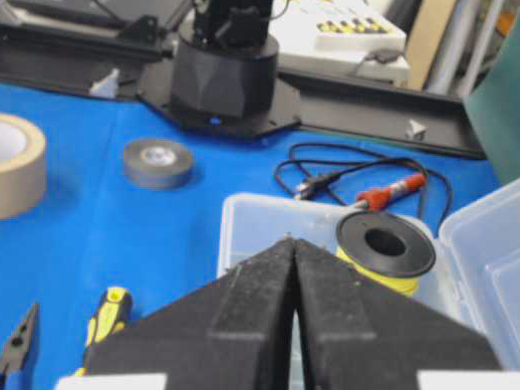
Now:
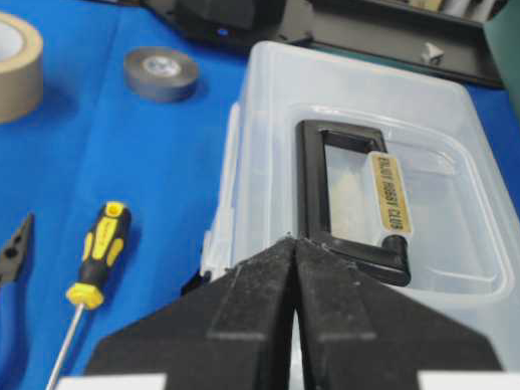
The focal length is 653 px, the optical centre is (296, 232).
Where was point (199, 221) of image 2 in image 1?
hidden
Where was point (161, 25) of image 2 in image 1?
[156, 117]
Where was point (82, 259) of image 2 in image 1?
[86, 345]
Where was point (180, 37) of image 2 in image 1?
[174, 128]
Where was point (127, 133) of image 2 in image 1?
[127, 220]
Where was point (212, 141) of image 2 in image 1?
[208, 224]
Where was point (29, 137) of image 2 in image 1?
[33, 229]
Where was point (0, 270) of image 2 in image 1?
[7, 359]
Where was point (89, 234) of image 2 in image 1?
[92, 320]
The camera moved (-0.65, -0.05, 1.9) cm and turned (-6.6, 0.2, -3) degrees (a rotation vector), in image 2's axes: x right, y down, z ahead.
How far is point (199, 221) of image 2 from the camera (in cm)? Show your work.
Match in image 1: hidden, so can't triangulate
Depth by eye: about 50.4 cm
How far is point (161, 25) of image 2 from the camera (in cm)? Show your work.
Match in image 1: (156, 117)
Lens distortion: small
Corrected for the turn = (156, 117) rotated by (6.6, -0.2, 3) degrees = (158, 30)
Disparity in y = 30 - 25 = 5 px, too small to triangulate
Depth by eye: about 70.7 cm
